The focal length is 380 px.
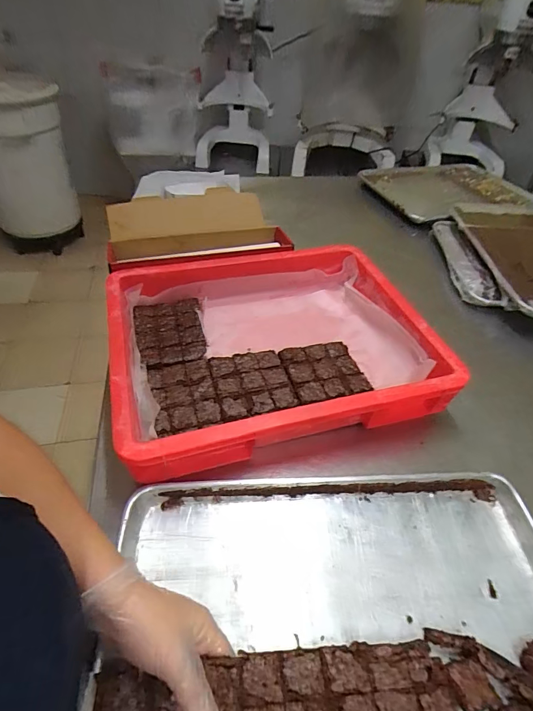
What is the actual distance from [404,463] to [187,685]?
0.343 m

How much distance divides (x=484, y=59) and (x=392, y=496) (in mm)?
2636

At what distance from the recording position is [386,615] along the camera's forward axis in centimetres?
36.8

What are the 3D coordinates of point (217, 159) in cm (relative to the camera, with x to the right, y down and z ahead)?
(-33.6, -134.8, 262.5)

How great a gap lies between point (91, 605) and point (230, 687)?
0.124 metres

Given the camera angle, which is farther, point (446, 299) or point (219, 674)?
point (446, 299)

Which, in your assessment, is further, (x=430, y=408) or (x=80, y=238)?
(x=80, y=238)

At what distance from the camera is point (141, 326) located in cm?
60.8

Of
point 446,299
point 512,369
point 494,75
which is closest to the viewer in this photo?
point 512,369

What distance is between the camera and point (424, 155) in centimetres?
242.8

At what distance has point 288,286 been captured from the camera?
719 millimetres

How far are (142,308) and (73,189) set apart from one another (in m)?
2.311

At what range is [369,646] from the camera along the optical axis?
33.6 centimetres

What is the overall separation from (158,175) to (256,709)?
4.234ft

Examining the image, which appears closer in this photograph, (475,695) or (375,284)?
(475,695)

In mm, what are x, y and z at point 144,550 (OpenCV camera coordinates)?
(-125, 200, 391)

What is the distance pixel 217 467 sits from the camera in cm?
45.6

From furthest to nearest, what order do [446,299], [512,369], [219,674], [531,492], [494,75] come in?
[494,75] → [446,299] → [512,369] → [531,492] → [219,674]

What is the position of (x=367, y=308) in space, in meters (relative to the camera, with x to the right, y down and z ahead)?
(0.176, -0.082, 0.665)

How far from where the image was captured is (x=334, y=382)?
549 mm

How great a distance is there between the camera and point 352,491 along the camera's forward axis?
1.464 ft

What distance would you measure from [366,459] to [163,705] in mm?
324

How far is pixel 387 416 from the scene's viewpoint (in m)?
0.502
